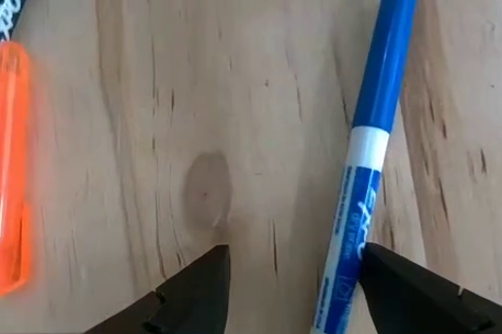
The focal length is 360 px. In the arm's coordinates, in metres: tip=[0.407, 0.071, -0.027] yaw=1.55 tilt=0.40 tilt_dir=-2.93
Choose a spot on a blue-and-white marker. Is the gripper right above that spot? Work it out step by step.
Blue-and-white marker: at (358, 208)
Where the gripper would land: (302, 256)
Offset right in the image ≈ 0.014 m
Offset up in the image ≈ 0.015 m
Image right, in the arm's axes = (cos(yaw), sin(yaw)) = (cos(1.55), sin(1.55)) = (0.021, 1.000)
Image up, in the arm's axes = (-sin(yaw), cos(yaw)) = (-1.000, 0.021)
Move = offset right * image right + offset up * image up = 0.014 * (0.021, 1.000) + 0.015 * (-1.000, 0.021) = (-0.015, 0.014) m
Target = tip + move = (0.407, 0.071) + (-0.015, 0.014) = (0.392, 0.085) m
Length of the move = sqrt((-0.015)^2 + 0.014^2) = 0.021 m
Lined up (within 0.02 m)? 0.021 >= 0.02, so no
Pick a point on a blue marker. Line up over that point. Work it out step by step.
Blue marker: at (360, 231)
Where the gripper would land: (302, 256)
Offset right in the image ≈ 0.014 m
Offset up in the image ≈ 0.009 m
Image right, in the arm's axes = (cos(yaw), sin(yaw)) = (cos(1.55), sin(1.55)) = (0.021, 1.000)
Image up, in the arm's axes = (-sin(yaw), cos(yaw)) = (-1.000, 0.021)
Move = offset right * image right + offset up * image up = 0.014 * (0.021, 1.000) + 0.009 * (-1.000, 0.021) = (-0.009, 0.014) m
Target = tip + move = (0.407, 0.071) + (-0.009, 0.014) = (0.398, 0.085) m
Length of the move = sqrt((-0.009)^2 + 0.014^2) = 0.017 m
Lined up to begin with (within 0.02 m)? 0.017 < 0.02, so yes
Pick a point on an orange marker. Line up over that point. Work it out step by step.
Orange marker: at (3, 176)
Where the gripper would land: (302, 256)
Offset right in the image ≈ -0.078 m
Offset up in the image ≈ 0.023 m
Image right, in the arm's axes = (cos(yaw), sin(yaw)) = (cos(1.55), sin(1.55)) = (0.021, 1.000)
Image up, in the arm's axes = (-sin(yaw), cos(yaw)) = (-1.000, 0.021)
Move = offset right * image right + offset up * image up = -0.078 * (0.021, 1.000) + 0.023 * (-1.000, 0.021) = (-0.025, -0.078) m
Target = tip + move = (0.407, 0.071) + (-0.025, -0.078) = (0.382, -0.007) m
Length of the move = sqrt((-0.025)^2 + (-0.078)^2) = 0.082 m
Lined up to begin with (within 0.02 m)? 0.082 >= 0.02, so no
